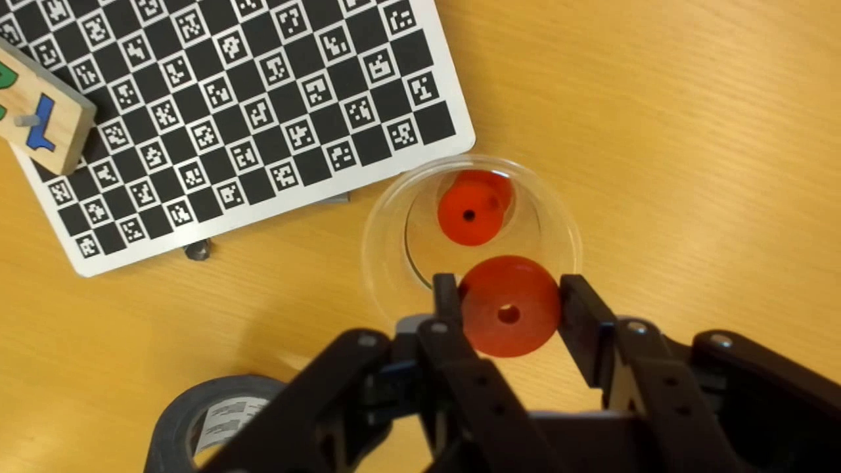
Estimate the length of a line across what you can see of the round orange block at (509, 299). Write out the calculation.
True size ≈ 3.6 cm
Edge pixels: (504, 256), (517, 355)
Size in pixels = √((517 − 504)² + (355 − 256)²) = 100 px
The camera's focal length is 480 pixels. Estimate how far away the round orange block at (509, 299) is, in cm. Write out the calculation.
Distance from the camera = focal length × true size ÷ size in pixels = 480 × 3.6 ÷ 100 = 17.3 cm
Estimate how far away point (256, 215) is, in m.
0.311
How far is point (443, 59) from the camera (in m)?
0.267
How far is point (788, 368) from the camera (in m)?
0.108
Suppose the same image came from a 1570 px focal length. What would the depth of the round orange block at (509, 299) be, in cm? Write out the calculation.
Distance from the camera = focal length × true size ÷ size in pixels = 1570 × 3.6 ÷ 100 = 56.5 cm
